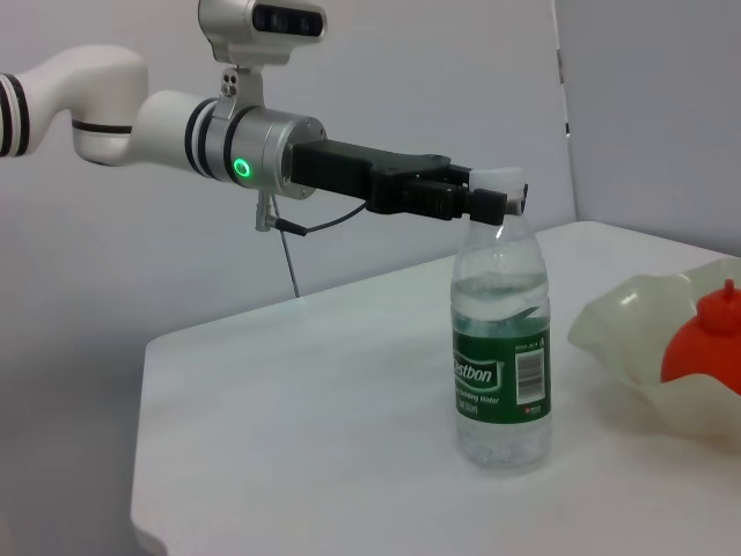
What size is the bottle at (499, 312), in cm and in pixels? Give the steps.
Physical size ≈ 17.1 cm
Edges: (498, 170), (502, 467)
Size in the image = √((502 − 498)² + (467 − 170)²) = 297 px
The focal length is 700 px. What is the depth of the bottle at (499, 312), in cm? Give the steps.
Distance from the camera = focal length × physical size ÷ size in the image = 700 × 17.1 ÷ 297 = 40.3 cm
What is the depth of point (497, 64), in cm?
89.3
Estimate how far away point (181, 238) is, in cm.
82.7
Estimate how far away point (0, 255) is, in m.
0.770
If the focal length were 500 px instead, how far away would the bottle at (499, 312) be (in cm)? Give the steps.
Distance from the camera = focal length × physical size ÷ size in the image = 500 × 17.1 ÷ 297 = 28.8 cm
